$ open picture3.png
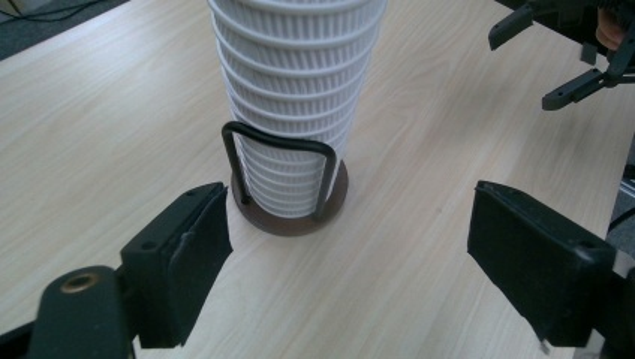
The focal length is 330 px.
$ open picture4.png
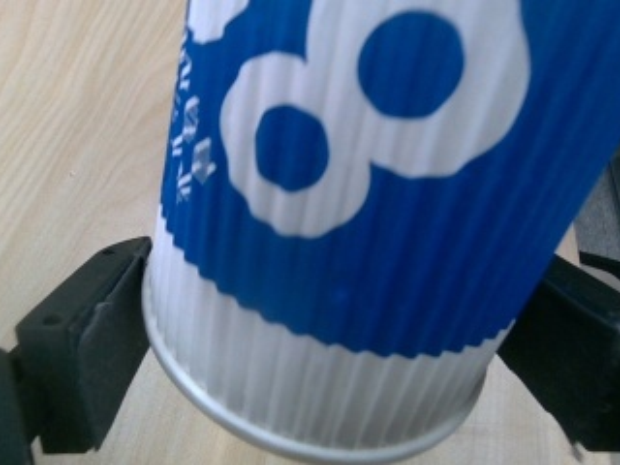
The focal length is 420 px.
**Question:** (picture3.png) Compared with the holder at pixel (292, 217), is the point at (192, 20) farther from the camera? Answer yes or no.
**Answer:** Yes

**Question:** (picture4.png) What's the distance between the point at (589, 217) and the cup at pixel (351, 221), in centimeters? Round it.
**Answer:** 138 centimeters

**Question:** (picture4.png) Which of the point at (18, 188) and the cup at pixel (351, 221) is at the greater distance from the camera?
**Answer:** The point at (18, 188)

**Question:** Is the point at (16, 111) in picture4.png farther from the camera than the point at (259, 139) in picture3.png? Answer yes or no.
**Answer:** Yes

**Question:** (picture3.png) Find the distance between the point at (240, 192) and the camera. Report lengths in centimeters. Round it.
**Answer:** 27 centimeters

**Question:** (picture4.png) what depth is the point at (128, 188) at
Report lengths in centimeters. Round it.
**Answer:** 21 centimeters

